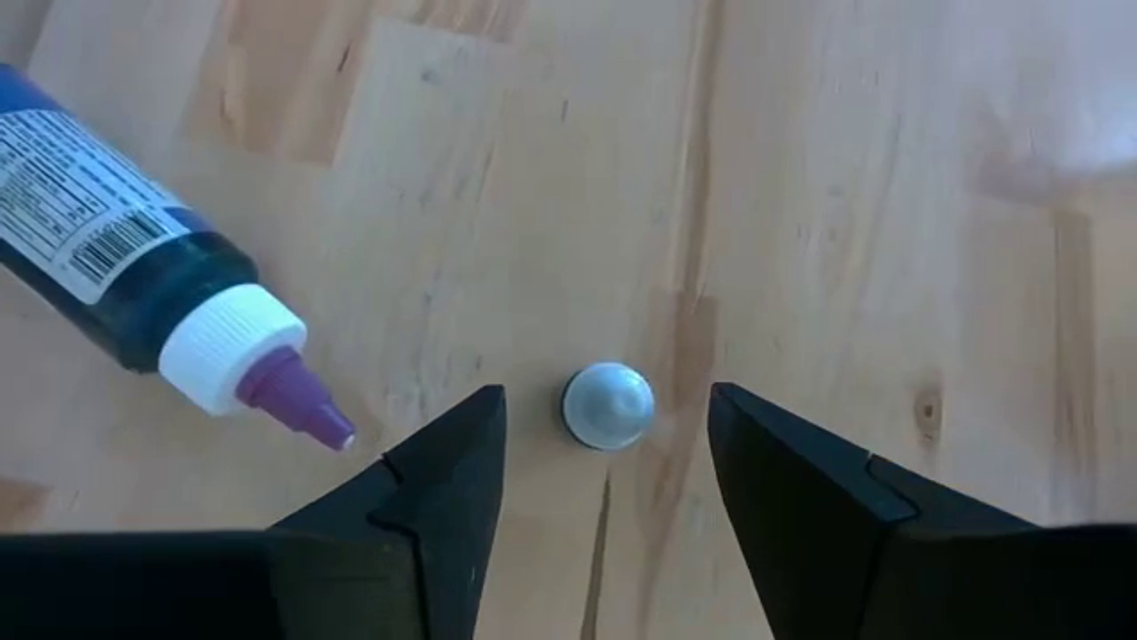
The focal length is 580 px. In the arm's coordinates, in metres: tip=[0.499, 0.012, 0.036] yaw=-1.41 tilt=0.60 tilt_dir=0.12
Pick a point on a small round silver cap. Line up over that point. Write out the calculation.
Small round silver cap: at (608, 406)
Going straight down, the gripper lands at: (605, 426)
Gap right in the image ≈ 0.000 m
Gap up in the image ≈ 0.005 m
Image right, in the arm's axes = (cos(yaw), sin(yaw)) = (cos(-1.41), sin(-1.41)) = (0.160, -0.987)
Image up, in the arm's axes = (-sin(yaw), cos(yaw)) = (0.987, 0.160)
Move = gap right · image right + gap up · image up = 0.000 · (0.160, -0.987) + 0.005 · (0.987, 0.160) = (0.005, 0.001) m
New position = tip + move = (0.499, 0.012) + (0.005, 0.001) = (0.504, 0.013) m
Distance to move = √(0.005² + 0.001²) = 0.005 m
Already lined up (within 0.02 m)? 0.005 < 0.02, so yes
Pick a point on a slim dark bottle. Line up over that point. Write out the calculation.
Slim dark bottle: at (107, 223)
Going straight down, the gripper lands at: (605, 426)
Gap right in the image ≈ -0.105 m
Gap up in the image ≈ 0.037 m
Image right, in the arm's axes = (cos(yaw), sin(yaw)) = (cos(-1.41), sin(-1.41)) = (0.160, -0.987)
Image up, in the arm's axes = (-sin(yaw), cos(yaw)) = (0.987, 0.160)
Move = gap right · image right + gap up · image up = -0.105 · (0.160, -0.987) + 0.037 · (0.987, 0.160) = (0.020, 0.110) m
New position = tip + move = (0.499, 0.012) + (0.020, 0.110) = (0.519, 0.122) m
Distance to move = √(0.020² + 0.110²) = 0.112 m
Already lined up (within 0.02 m)? 0.112 ≥ 0.02, so no
